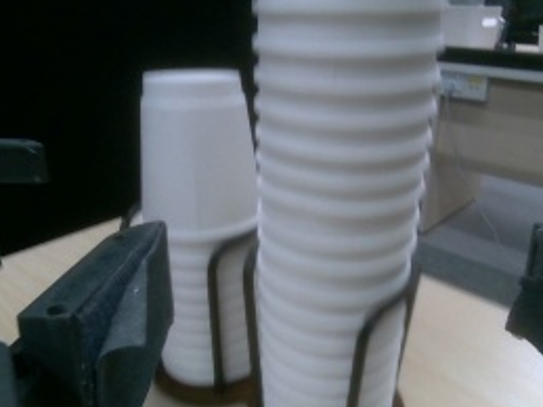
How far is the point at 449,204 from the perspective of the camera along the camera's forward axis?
5.593 ft

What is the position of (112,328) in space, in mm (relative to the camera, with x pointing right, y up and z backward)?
(-24, -19, -71)

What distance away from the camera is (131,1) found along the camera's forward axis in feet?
4.09

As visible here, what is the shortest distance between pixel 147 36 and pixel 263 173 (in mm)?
1212

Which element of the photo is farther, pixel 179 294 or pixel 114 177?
pixel 114 177

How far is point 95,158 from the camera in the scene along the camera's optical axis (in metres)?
1.28

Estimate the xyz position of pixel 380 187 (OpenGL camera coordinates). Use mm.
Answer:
(48, 7, -199)

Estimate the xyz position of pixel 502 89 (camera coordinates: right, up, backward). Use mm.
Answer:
(728, 361, -1394)

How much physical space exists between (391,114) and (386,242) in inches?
2.47

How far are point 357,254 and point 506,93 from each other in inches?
55.97

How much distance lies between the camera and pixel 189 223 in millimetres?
278

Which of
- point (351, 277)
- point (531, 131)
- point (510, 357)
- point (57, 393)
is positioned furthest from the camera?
point (531, 131)

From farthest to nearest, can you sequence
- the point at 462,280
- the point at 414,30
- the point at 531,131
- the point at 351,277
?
1. the point at 462,280
2. the point at 531,131
3. the point at 351,277
4. the point at 414,30

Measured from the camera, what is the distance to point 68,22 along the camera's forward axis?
1171mm

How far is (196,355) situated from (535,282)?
26.7cm

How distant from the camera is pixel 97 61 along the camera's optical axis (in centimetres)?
123.7

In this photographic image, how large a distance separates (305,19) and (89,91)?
1.19 m

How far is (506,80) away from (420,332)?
1.27m

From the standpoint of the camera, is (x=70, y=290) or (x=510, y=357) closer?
(x=70, y=290)

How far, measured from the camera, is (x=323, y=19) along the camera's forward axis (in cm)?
17.2

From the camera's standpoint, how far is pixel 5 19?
1086mm

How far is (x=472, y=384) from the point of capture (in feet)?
1.06

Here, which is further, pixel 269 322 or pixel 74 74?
pixel 74 74
